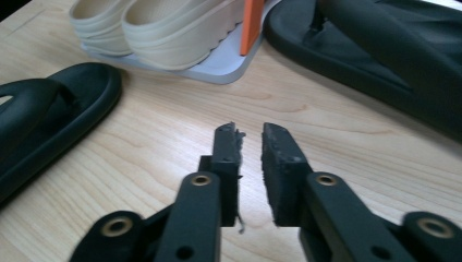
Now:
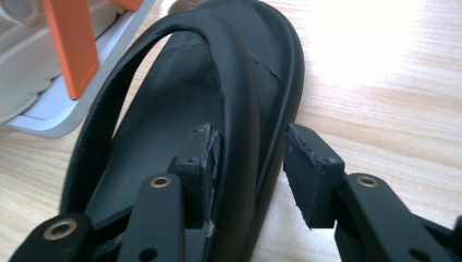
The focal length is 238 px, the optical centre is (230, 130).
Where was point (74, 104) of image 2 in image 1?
[242, 58]
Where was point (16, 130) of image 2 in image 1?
[187, 77]
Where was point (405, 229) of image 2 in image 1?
on the gripper
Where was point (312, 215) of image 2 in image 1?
on the gripper
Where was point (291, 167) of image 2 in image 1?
on the gripper
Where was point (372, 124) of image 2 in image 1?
out of view
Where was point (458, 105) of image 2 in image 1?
out of view
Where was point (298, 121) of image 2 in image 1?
hidden
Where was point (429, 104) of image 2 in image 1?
out of view
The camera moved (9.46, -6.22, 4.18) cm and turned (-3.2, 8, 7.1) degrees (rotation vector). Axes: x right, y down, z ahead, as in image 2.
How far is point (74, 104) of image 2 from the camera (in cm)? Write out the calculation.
Match in image 1: (242, 58)
Lens distortion: small
Corrected for the turn = (242, 58) rotated by (3.2, -8, -7.1) degrees = (199, 44)
Disparity in x = 199 − 74 = 125 px
Pixels from centre = 199 − 230 = -31 px
Depth = (focal length × move right − pixels from centre × move ahead) ÷ disparity = (238 × 9.46 − (-31) × 4.18) ÷ 125 = (2251.48 − (-129.58)) ÷ 125 = 2381.06 ÷ 125 = 19.0 cm
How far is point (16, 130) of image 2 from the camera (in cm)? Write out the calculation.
Match in image 1: (187, 77)
Lens distortion: small
Corrected for the turn = (187, 77) rotated by (3.2, -8, -7.1) degrees = (143, 69)
Disparity in x = 143 − 16 = 127 px
Pixels from centre = 143 − 230 = -87 px
Depth = (focal length × move right − pixels from centre × move ahead) ÷ disparity = (238 × 9.46 − (-87) × 4.18) ÷ 127 = (2251.48 − (-363.66)) ÷ 127 = 2615.14 ÷ 127 = 20.6 cm
